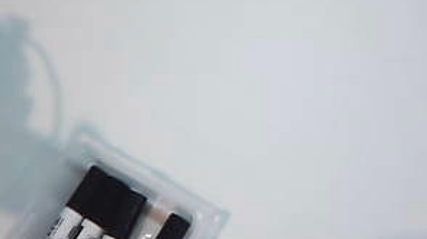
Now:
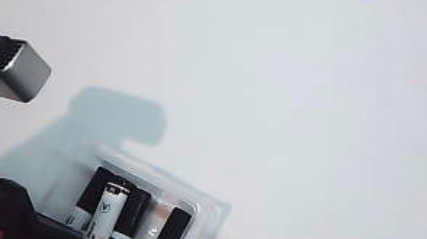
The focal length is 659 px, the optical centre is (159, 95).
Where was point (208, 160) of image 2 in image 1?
[210, 164]
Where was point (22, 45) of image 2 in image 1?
moved
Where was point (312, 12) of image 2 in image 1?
[328, 14]
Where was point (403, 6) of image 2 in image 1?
[424, 15]
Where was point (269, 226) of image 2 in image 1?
out of view
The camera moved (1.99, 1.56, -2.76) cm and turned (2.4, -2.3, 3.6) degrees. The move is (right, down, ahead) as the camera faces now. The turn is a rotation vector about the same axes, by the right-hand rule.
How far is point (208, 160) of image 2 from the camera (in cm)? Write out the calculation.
In image 1: (210, 164)
Lens distortion: small
Corrected for the turn = (210, 164) rotated by (-2.4, 2.3, -3.6) degrees = (242, 188)
Disparity in x = 242 − 208 = 34 px
Pixels from centre = 242 − 159 = 83 px
Depth = (focal length × move right − pixels from centre × move ahead) ÷ disparity = (659 × 1.99 − 83 × (-2.76)) ÷ 34 = (1311.41 − (-229.08)) ÷ 34 = 1540.49 ÷ 34 = 45.3 cm
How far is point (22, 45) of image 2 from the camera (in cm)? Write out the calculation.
In image 1: it moved, so can't triangulate
Estimated depth ≈ 31.6 cm
